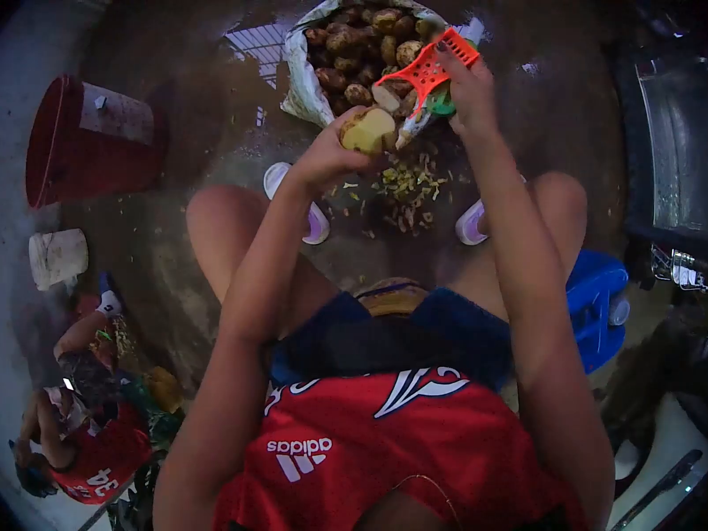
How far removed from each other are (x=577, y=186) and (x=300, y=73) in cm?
54.8

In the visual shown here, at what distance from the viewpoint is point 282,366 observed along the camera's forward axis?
31.2 centimetres

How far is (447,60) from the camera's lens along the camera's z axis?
0.724 ft

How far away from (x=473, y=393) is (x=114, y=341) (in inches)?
64.67

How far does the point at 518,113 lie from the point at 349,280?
771 mm

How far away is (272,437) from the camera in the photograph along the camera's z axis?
18.8 cm

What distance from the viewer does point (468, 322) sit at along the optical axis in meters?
0.344

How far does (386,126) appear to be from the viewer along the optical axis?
25.3 centimetres

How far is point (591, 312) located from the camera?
1.406 feet

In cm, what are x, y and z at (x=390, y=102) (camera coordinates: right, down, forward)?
(4.0, -17.6, 25.6)

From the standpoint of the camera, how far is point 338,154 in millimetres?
273

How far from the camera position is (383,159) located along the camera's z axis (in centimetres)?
72.3

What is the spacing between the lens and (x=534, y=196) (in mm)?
280

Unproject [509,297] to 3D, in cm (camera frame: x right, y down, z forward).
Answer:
(18.2, 3.8, 28.3)

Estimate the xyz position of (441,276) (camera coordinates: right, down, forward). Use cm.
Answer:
(25.3, 3.3, 76.5)
